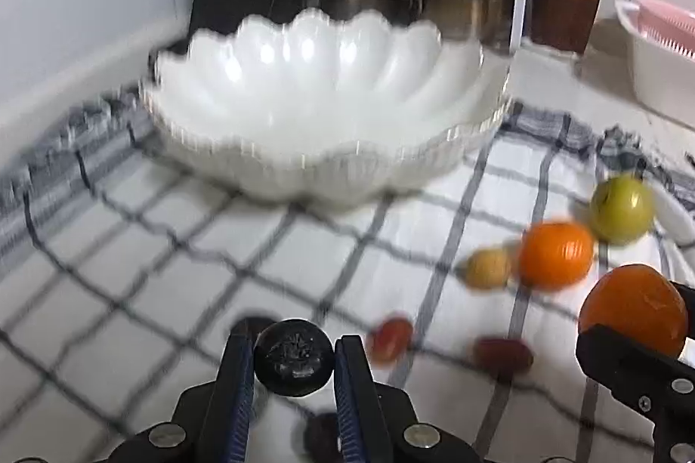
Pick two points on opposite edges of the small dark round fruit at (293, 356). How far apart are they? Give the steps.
Physical span ≈ 2.2 cm
Endpoints: (293, 319), (293, 397)
Span in the image = 397 - 319 = 78 px
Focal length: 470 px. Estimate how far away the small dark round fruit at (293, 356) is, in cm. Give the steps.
Distance from the camera = focal length * physical span / span in the image = 470 * 2.2 / 78 = 13.3 cm
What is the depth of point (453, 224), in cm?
29.4
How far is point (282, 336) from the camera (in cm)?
12.4
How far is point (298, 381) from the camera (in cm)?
12.0
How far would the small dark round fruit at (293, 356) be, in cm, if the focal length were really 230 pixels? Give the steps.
Distance from the camera = focal length * physical span / span in the image = 230 * 2.2 / 78 = 6.5 cm
